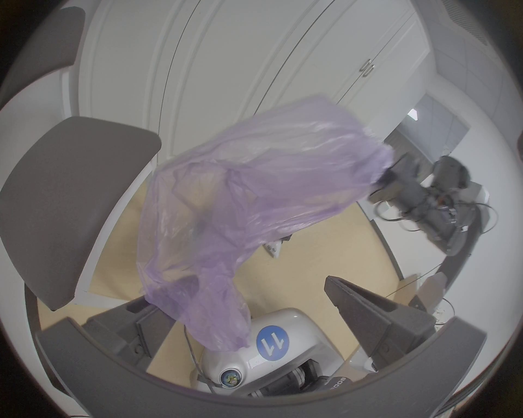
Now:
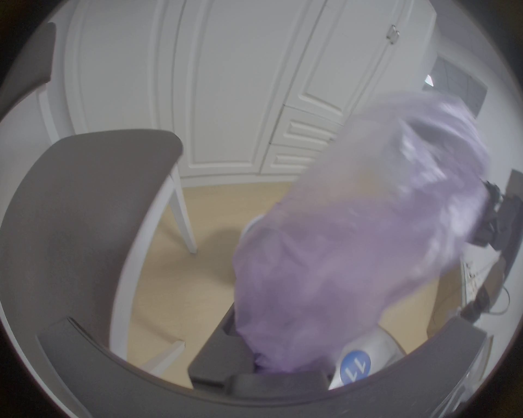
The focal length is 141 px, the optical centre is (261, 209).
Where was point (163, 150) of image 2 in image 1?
[149, 145]
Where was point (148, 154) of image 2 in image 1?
[140, 146]
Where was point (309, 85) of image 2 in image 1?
[276, 107]
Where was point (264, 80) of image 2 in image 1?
[238, 99]
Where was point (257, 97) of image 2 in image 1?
[231, 111]
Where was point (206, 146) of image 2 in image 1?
[184, 143]
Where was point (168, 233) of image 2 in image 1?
[139, 210]
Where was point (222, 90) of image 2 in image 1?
[203, 102]
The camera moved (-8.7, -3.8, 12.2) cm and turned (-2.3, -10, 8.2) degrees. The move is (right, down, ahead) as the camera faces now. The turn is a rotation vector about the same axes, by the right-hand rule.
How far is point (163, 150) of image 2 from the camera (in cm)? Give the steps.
In image 1: (149, 145)
Lens distortion: too large to triangulate
Depth ≈ 15.1 cm
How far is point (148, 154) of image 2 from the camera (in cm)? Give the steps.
In image 1: (140, 146)
Lens distortion: too large to triangulate
Depth ≈ 13.6 cm
